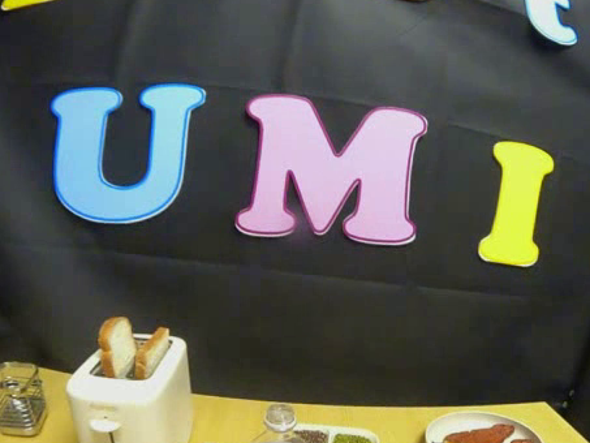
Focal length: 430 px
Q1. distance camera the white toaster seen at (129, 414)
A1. 39.6cm

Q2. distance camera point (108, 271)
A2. 76.8cm

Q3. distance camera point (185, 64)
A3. 78.1cm

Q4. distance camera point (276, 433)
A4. 33.3cm

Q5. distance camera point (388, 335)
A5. 81.7cm

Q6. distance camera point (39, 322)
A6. 74.9cm

